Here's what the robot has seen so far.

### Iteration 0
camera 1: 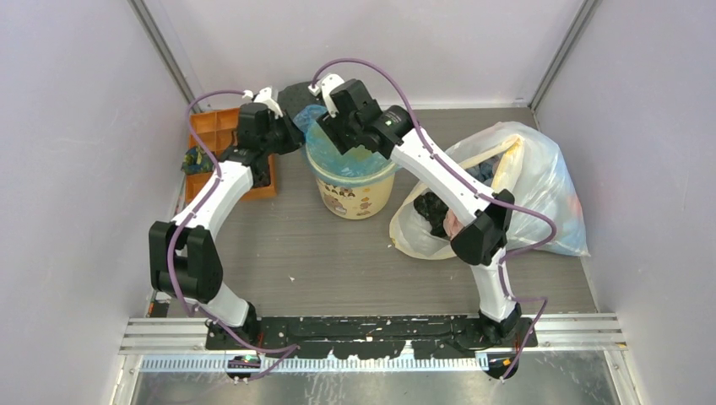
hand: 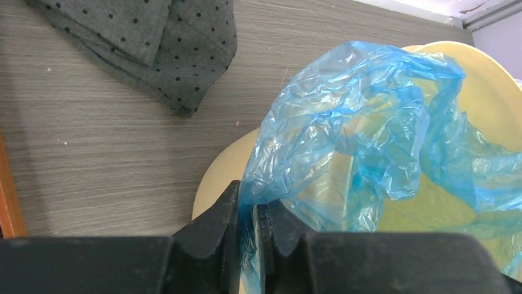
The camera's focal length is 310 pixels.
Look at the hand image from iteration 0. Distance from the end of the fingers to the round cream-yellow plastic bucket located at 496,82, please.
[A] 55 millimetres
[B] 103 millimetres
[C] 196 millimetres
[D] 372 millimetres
[C]

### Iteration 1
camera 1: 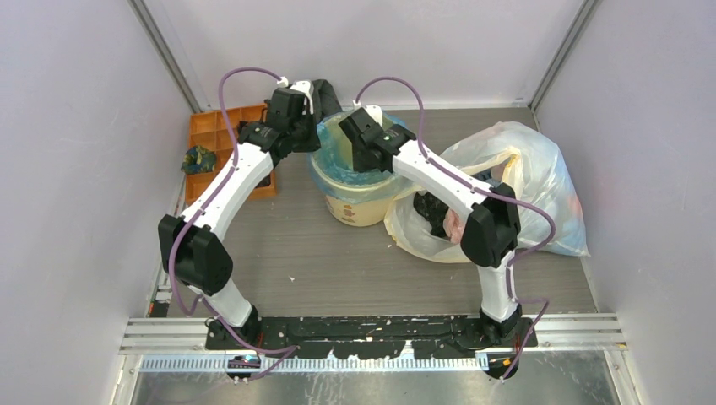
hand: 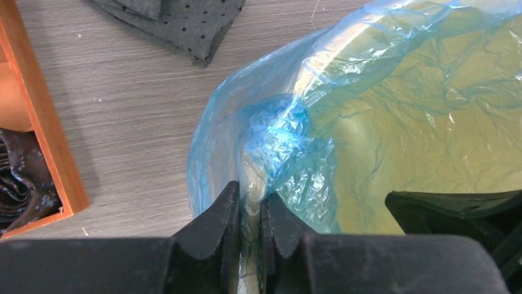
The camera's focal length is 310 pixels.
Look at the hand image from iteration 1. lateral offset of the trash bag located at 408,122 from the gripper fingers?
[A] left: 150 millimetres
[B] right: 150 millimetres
[B]
